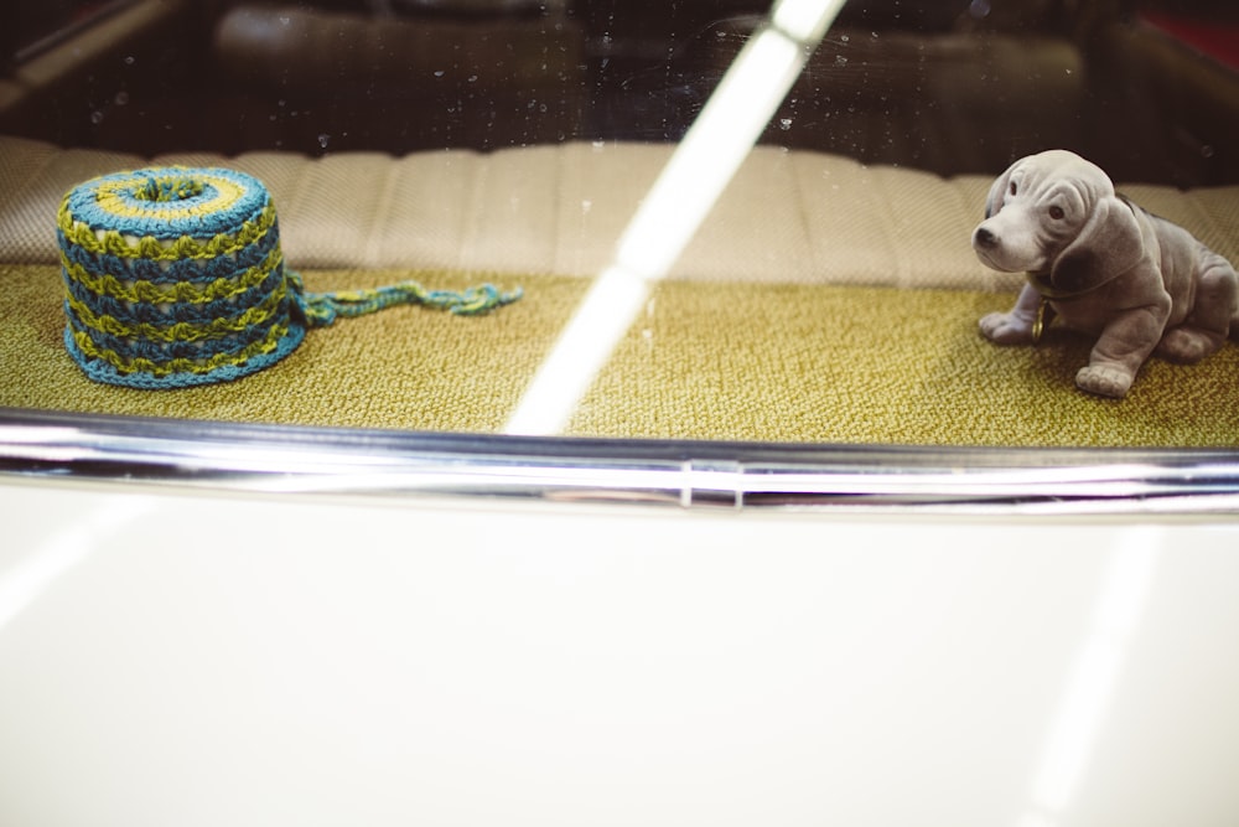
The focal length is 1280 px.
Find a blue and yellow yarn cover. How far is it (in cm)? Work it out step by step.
Pixel: (195, 279)
Edges: (61, 260), (514, 298)
Apparent size = sqrt((514 - 61)^2 + (298 - 260)^2) = 455 px
True size ≈ 23.5 cm
Distance from the camera = focal length * true size / apparent size = 1280 * 23.5 / 455 = 66.1 cm
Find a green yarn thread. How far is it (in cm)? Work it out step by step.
Pixel: (397, 296)
Edges: (297, 301), (520, 294)
Apparent size = sqrt((520 - 297)^2 + (301 - 294)^2) = 223 px
True size ≈ 13.0 cm
Distance from the camera = focal length * true size / apparent size = 1280 * 13.0 / 223 = 74.6 cm
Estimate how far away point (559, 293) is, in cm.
74.9
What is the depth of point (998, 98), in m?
0.644
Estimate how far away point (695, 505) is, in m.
0.578
